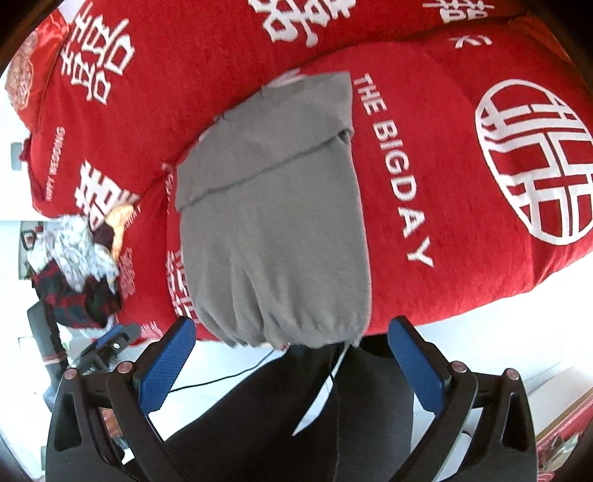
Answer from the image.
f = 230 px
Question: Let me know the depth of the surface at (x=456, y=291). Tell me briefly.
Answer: It's about 8.8in away.

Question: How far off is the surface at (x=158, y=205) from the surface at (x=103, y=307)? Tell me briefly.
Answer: ~21.4in

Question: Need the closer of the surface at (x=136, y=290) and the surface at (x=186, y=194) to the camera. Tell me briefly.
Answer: It looks like the surface at (x=186, y=194) is nearer.

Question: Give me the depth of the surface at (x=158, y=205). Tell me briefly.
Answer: The camera is 24.9in from the surface at (x=158, y=205).

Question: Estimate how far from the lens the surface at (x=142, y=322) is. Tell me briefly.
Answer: It's about 26.0in away.

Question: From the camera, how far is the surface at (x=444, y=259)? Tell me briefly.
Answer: That's 9.2in.

